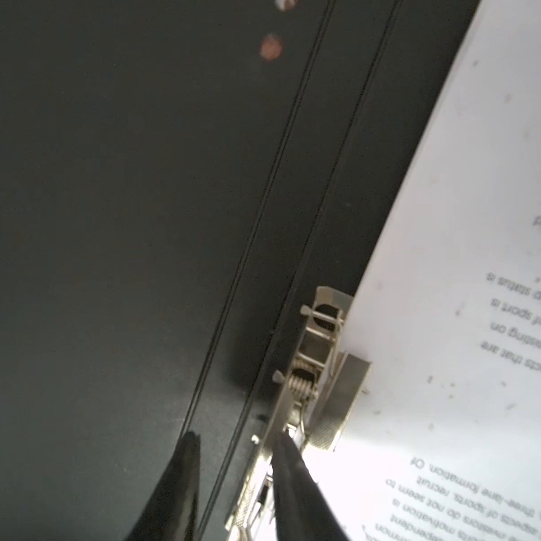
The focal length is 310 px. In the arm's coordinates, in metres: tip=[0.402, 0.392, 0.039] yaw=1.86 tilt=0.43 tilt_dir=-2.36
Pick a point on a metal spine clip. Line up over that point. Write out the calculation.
Metal spine clip: pixel (323, 378)
Spot straight below the gripper: (242, 407)
Offset right in the picture ≈ 0.029 m
Offset up in the picture ≈ 0.013 m
Picture right, in the arm's axes = (cos(yaw), sin(yaw)) = (cos(1.86), sin(1.86)) = (-0.285, 0.958)
Picture up, in the arm's axes = (-sin(yaw), cos(yaw)) = (-0.958, -0.285)
Move = offset right × picture right + offset up × picture up = 0.029 × (-0.285, 0.958) + 0.013 × (-0.958, -0.285) = (-0.021, 0.024) m
Goal = tip + move = (0.402, 0.392) + (-0.021, 0.024) = (0.381, 0.416) m
Distance to move = √((-0.021)² + 0.024²) = 0.032 m
Lined up before the move (within 0.02 m)? 0.032 ≥ 0.02, so no
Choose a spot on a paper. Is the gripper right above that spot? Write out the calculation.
Paper: pixel (510, 434)
Spot straight below the gripper: (242, 407)
Offset right in the picture ≈ 0.089 m
Offset up in the picture ≈ 0.001 m
Picture right, in the arm's axes = (cos(yaw), sin(yaw)) = (cos(1.86), sin(1.86)) = (-0.285, 0.958)
Picture up, in the arm's axes = (-sin(yaw), cos(yaw)) = (-0.958, -0.285)
Move = offset right × picture right + offset up × picture up = 0.089 × (-0.285, 0.958) + 0.001 × (-0.958, -0.285) = (-0.026, 0.085) m
Goal = tip + move = (0.402, 0.392) + (-0.026, 0.085) = (0.376, 0.477) m
Distance to move = √((-0.026)² + 0.085²) = 0.089 m
Lined up (within 0.02 m)? 0.089 ≥ 0.02, so no
